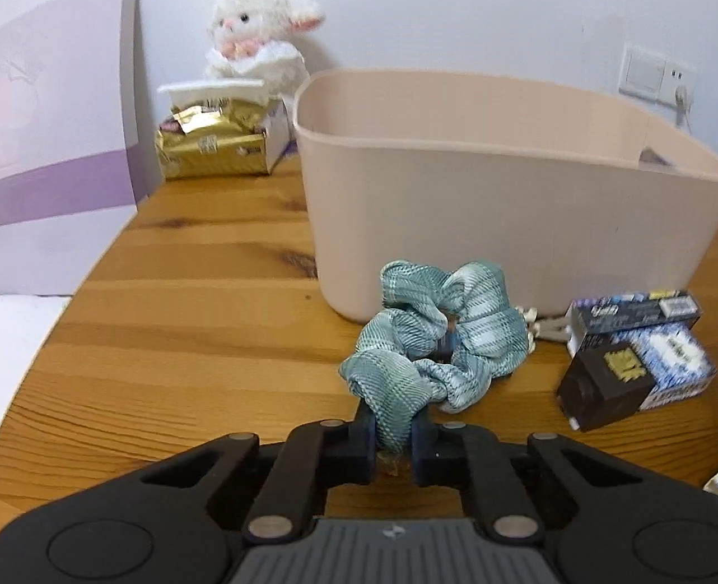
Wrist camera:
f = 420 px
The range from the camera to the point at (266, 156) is 42 cm.
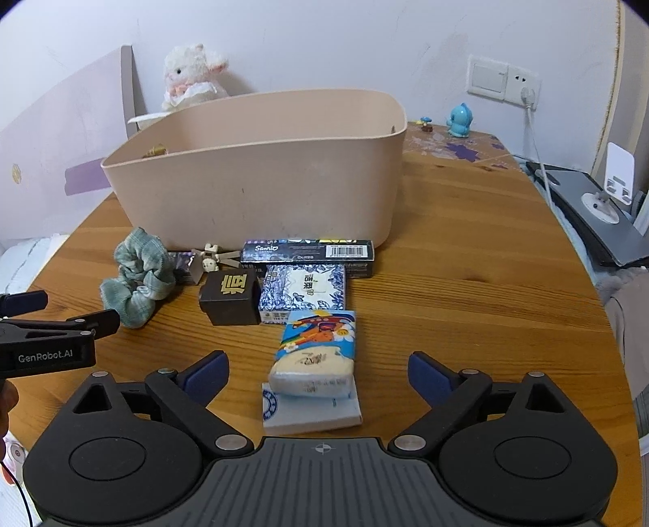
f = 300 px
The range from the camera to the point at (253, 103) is 34 cm.
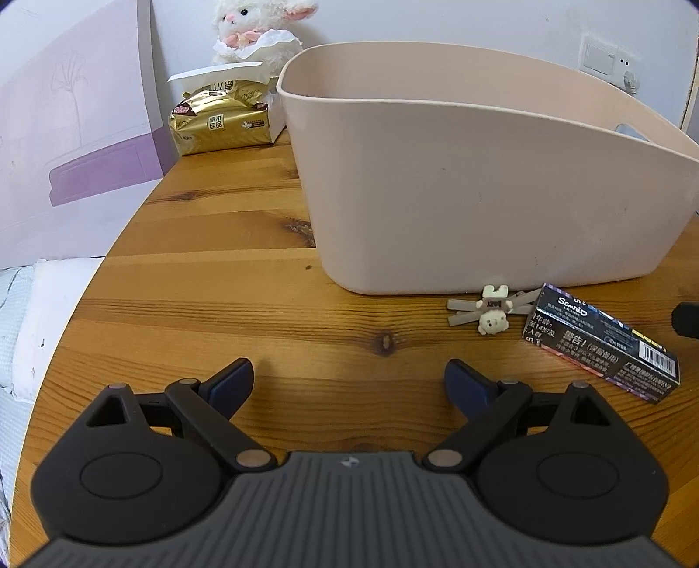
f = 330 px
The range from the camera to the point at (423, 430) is 14 cm.
